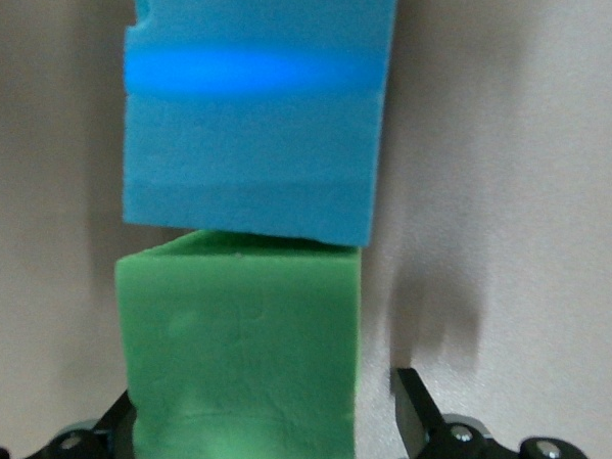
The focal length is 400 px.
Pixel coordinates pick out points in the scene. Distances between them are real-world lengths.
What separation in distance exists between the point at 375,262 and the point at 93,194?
0.386 ft

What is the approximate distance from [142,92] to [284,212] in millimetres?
44

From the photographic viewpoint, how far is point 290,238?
0.10 metres

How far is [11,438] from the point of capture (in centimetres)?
18.2

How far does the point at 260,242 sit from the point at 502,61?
106mm

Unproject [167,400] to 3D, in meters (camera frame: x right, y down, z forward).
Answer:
(-0.035, 0.043, 0.098)

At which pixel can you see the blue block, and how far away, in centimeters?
[257,106], 8.9 centimeters

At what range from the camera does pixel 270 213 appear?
0.09m

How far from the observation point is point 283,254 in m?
0.09

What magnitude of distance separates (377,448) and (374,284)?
0.07m

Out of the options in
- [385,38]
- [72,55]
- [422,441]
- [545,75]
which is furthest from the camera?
[72,55]

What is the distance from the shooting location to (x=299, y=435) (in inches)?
3.74

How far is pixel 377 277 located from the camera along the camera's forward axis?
0.15 metres

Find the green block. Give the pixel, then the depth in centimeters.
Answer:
(238, 342), 9.4 centimeters

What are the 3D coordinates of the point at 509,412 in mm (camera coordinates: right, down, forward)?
(77, 69, 149)

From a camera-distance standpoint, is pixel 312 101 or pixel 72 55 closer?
pixel 312 101

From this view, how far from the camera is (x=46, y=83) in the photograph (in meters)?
0.16

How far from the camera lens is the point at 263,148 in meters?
0.09
